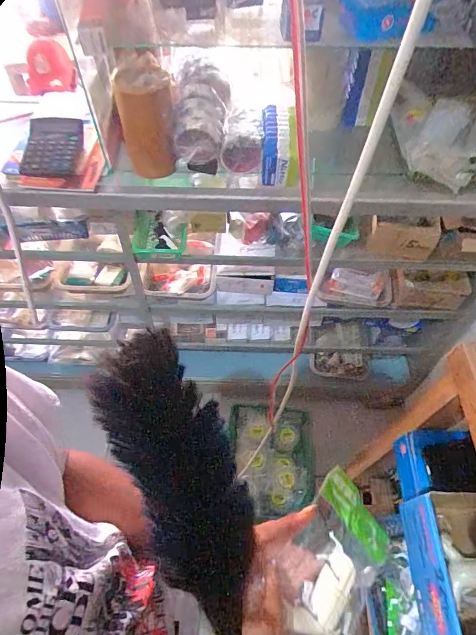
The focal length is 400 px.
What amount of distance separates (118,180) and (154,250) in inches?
7.78

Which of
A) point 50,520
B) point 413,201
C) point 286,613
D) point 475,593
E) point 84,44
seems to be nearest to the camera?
point 50,520

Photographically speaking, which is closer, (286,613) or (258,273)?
(286,613)

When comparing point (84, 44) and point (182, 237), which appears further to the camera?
point (182, 237)

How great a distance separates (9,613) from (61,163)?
848 mm

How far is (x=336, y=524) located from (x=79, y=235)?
36.40 inches

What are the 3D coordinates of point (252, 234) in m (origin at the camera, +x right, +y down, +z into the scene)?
(0.037, -0.219, 1.044)

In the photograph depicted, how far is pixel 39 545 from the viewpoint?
0.29 metres

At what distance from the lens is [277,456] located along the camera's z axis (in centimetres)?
108.7

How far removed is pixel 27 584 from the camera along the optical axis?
266 mm

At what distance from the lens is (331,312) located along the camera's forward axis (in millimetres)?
1270

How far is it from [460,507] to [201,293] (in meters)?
0.81

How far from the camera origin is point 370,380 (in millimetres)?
1584

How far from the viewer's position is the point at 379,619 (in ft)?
2.43

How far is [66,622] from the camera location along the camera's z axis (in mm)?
286

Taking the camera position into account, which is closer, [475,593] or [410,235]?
[475,593]

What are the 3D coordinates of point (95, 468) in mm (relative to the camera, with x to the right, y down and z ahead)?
(-184, 196, 511)

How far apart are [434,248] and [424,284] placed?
22.2 cm

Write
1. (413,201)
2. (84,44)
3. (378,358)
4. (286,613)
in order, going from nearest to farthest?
(286,613), (84,44), (413,201), (378,358)

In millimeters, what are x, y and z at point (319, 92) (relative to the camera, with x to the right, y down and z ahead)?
(190, -524, 920)

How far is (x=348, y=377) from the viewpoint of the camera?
5.237 feet

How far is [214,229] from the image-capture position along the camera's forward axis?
3.621 ft

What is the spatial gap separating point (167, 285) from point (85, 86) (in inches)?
22.62
